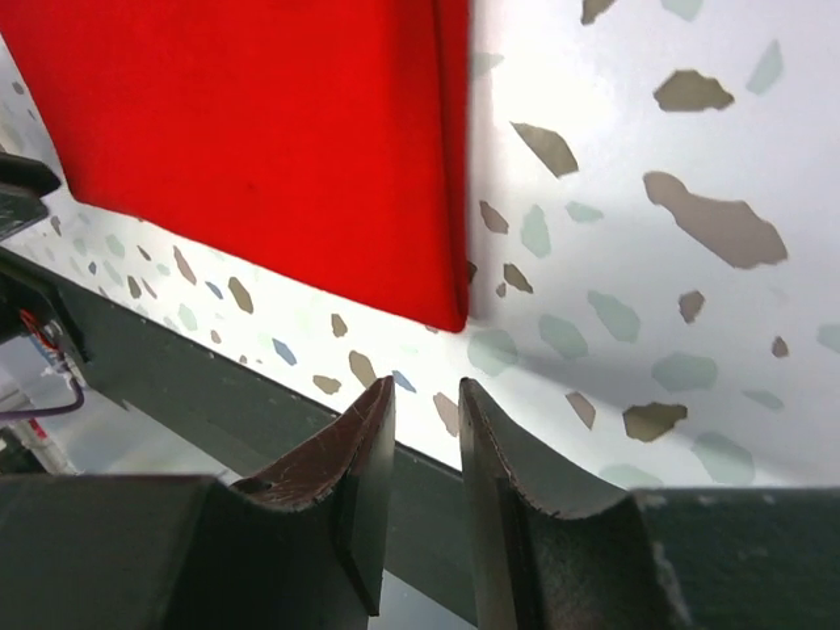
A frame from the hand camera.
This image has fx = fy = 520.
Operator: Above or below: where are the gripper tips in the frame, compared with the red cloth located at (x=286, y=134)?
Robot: In the frame, the gripper tips are below the red cloth located at (x=286, y=134).
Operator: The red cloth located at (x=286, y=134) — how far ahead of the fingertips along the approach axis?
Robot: Around 2.3 inches to go.
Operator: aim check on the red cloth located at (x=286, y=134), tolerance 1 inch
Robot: Nope.
